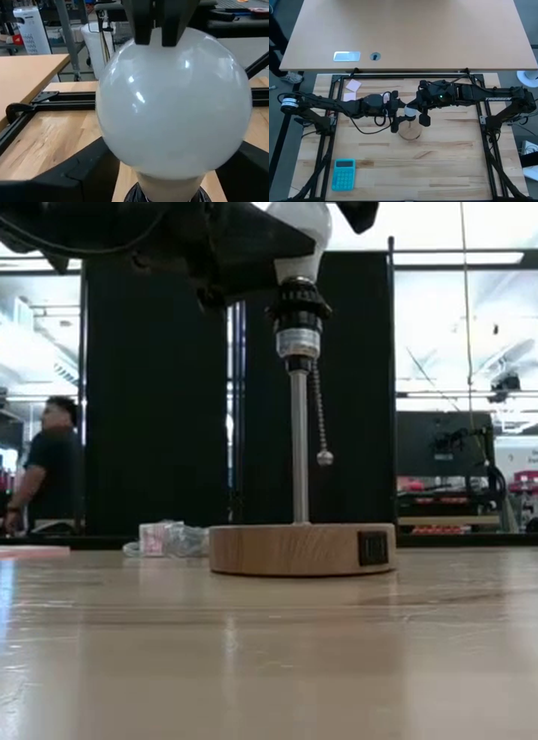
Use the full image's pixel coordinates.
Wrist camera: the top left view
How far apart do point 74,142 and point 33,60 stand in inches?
24.60

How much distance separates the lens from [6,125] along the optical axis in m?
0.586

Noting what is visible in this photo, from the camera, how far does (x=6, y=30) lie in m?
2.774

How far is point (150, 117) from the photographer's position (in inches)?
2.09

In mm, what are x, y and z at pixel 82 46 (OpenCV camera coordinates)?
(-610, -651, 2521)

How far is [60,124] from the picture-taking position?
55.5 centimetres

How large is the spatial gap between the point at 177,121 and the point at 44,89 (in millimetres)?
737

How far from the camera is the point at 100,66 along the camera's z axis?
2179 mm

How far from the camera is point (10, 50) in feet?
8.510

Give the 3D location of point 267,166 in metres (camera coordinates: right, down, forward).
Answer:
(0.043, 0.021, 0.064)

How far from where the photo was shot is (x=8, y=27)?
8.999 ft

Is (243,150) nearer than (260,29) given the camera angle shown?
Yes

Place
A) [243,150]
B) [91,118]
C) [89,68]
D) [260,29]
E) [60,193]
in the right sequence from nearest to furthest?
[60,193] → [243,150] → [91,118] → [260,29] → [89,68]

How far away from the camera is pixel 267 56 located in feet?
1.567

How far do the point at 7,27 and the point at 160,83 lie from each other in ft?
10.826

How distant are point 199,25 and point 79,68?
78.52 inches

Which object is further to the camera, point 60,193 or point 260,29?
point 260,29
